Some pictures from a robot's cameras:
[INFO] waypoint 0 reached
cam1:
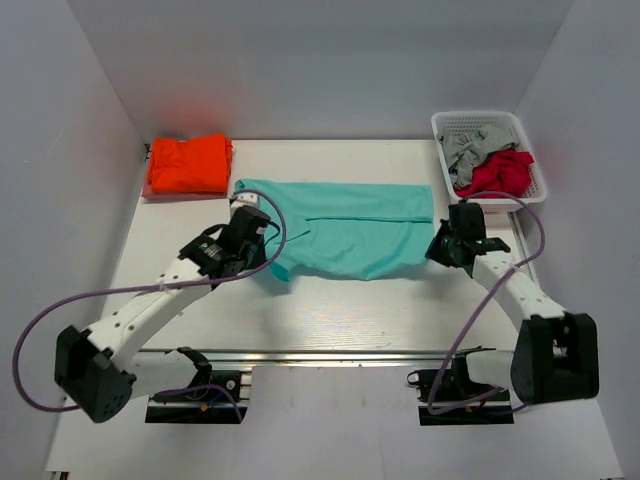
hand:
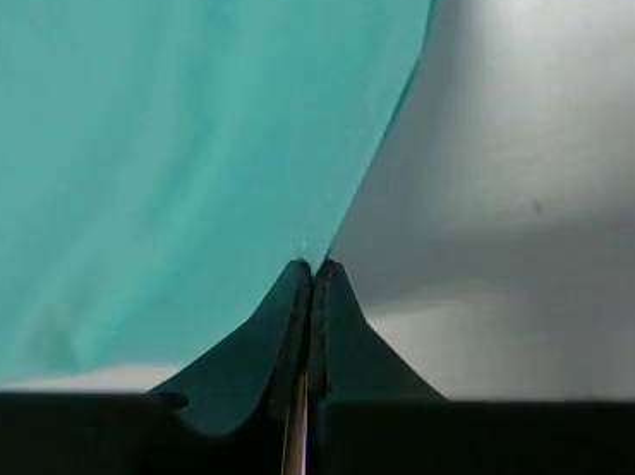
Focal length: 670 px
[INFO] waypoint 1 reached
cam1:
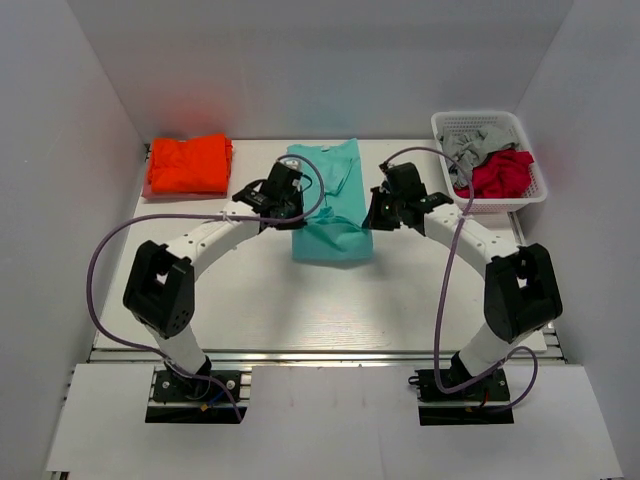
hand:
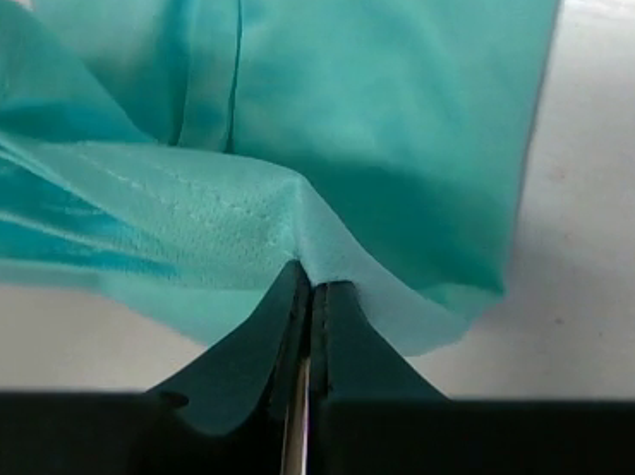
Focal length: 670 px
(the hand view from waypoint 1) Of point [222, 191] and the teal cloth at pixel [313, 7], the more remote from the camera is the teal cloth at pixel [313, 7].
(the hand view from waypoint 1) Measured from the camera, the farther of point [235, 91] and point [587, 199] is point [235, 91].
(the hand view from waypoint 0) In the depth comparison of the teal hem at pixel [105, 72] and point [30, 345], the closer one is the teal hem at pixel [105, 72].
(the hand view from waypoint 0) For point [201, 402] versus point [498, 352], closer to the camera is point [201, 402].
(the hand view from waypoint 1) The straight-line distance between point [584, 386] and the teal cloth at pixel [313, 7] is 167 millimeters.
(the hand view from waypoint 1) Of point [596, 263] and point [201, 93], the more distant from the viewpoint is point [201, 93].
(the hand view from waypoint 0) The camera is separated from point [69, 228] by 248 millimeters.
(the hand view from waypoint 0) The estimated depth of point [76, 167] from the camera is 238 millimeters.
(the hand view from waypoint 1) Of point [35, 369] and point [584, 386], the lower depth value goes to point [584, 386].
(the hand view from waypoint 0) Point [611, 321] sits 199 millimeters from the camera.
